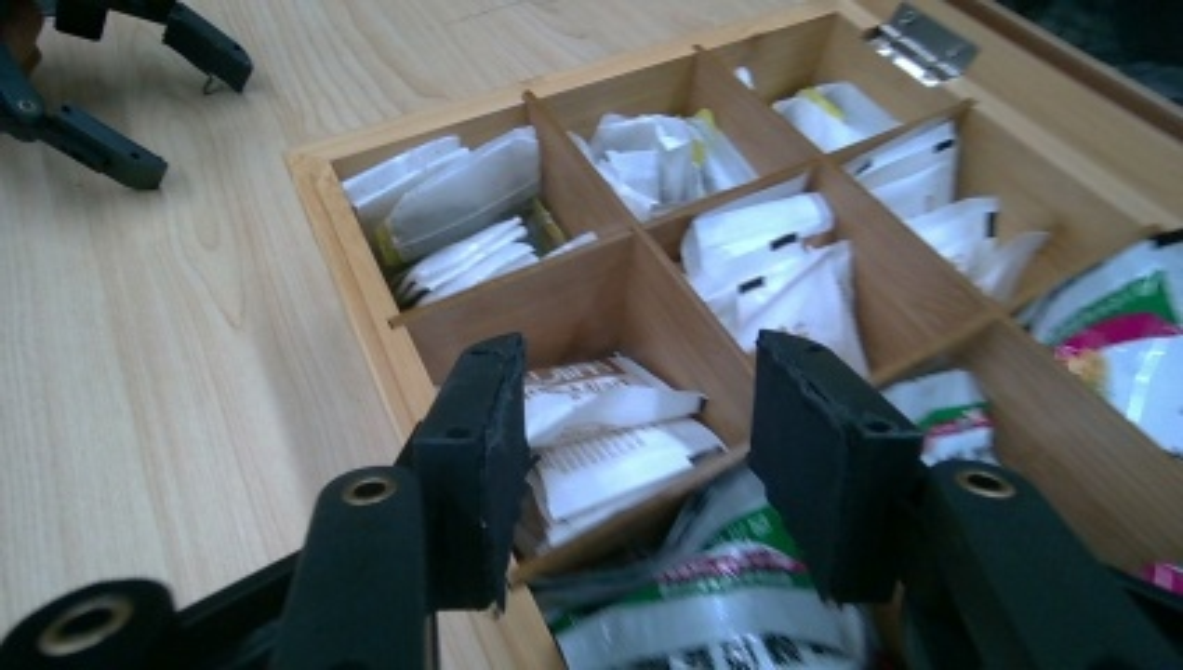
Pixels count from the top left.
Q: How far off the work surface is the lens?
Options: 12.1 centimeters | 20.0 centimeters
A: 20.0 centimeters
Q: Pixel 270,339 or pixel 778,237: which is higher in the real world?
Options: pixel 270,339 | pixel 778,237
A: pixel 778,237
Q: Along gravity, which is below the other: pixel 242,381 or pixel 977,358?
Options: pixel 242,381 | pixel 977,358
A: pixel 242,381
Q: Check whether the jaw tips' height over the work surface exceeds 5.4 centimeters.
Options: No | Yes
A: Yes
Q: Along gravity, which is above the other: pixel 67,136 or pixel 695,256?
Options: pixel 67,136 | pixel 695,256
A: pixel 695,256
